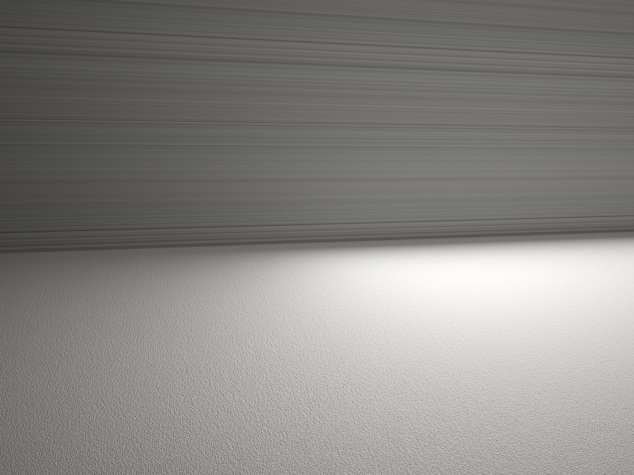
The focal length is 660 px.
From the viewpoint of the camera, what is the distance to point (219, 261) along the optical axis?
2946 millimetres

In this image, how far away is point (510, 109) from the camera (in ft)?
10.7

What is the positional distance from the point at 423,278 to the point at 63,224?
160 centimetres

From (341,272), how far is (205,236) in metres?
0.68

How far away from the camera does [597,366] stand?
7.34 feet

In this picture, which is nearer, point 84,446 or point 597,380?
point 84,446

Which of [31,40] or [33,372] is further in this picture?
[31,40]

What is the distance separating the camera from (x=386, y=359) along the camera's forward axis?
7.25 ft

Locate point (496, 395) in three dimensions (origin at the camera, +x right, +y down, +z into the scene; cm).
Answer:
(55, 48, 204)

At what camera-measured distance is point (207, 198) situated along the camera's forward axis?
304 cm

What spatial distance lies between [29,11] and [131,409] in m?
1.68

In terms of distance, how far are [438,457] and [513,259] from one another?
163 centimetres

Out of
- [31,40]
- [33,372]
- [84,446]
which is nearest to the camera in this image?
[84,446]

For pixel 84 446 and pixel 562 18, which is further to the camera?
pixel 562 18

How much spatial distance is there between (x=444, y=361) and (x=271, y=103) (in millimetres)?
1409

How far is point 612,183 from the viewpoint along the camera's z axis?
3.56 metres

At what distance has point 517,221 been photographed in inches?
138

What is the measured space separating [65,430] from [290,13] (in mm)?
1914

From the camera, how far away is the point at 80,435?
69.4 inches

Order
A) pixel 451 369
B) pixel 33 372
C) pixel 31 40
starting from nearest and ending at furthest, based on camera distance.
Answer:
pixel 33 372
pixel 451 369
pixel 31 40

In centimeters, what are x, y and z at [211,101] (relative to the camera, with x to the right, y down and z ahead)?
(-47, -60, 289)

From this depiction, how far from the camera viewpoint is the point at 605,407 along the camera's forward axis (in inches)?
79.0

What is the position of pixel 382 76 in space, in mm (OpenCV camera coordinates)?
(310, -759, 3041)
